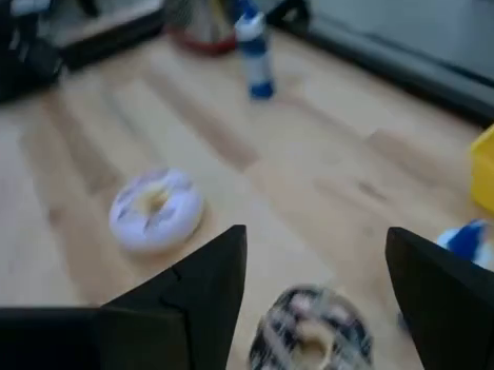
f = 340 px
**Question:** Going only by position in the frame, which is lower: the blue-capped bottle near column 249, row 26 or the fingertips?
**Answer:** the fingertips

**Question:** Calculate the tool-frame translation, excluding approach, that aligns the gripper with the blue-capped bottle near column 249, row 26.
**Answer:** left: 5.1 centimeters; up: 8.4 centimeters

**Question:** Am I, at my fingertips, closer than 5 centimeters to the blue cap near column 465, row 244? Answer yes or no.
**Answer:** no

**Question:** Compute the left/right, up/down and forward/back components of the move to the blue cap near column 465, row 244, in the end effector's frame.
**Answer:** right: 7.5 centimeters; down: 2.8 centimeters; forward: 4.5 centimeters

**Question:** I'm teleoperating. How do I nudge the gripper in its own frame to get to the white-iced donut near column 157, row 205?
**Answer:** left: 12.4 centimeters; down: 6.9 centimeters; forward: 17.9 centimeters

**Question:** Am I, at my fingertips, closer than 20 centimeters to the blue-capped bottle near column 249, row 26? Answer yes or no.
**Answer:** no

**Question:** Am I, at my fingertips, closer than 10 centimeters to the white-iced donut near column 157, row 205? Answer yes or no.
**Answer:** no

